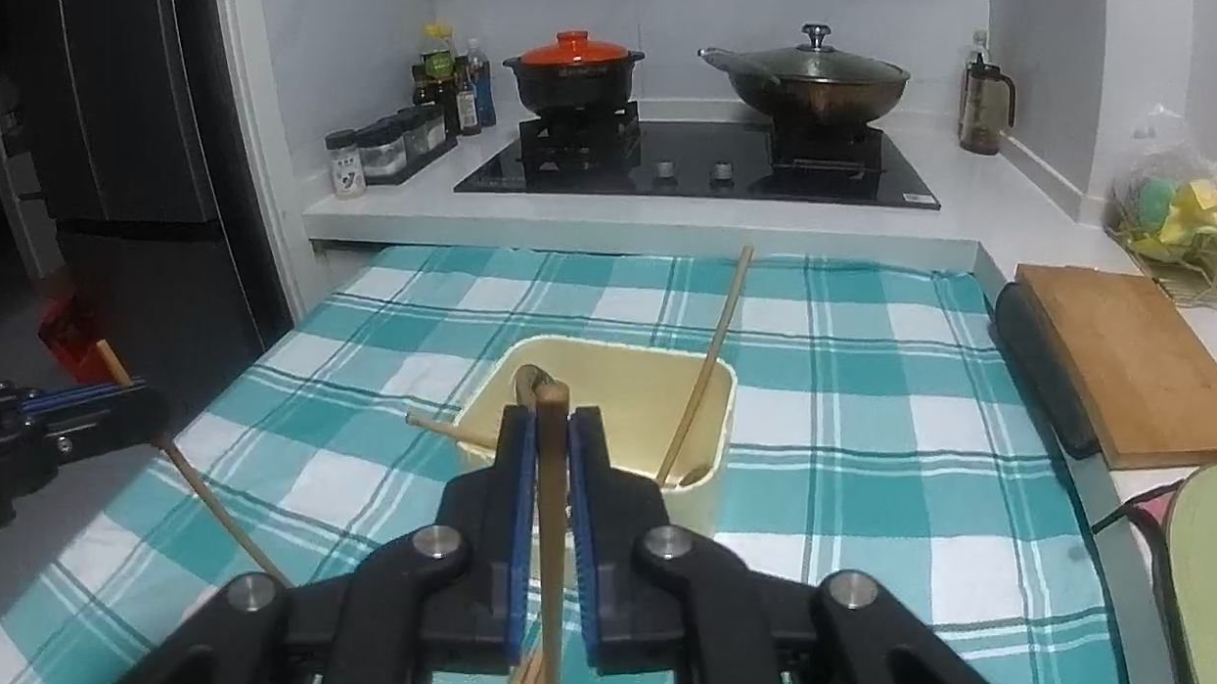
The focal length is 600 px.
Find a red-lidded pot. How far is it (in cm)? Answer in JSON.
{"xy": [576, 73], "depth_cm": 94.5}
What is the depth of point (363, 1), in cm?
104.5
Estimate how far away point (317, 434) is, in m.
0.530
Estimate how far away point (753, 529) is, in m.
0.390
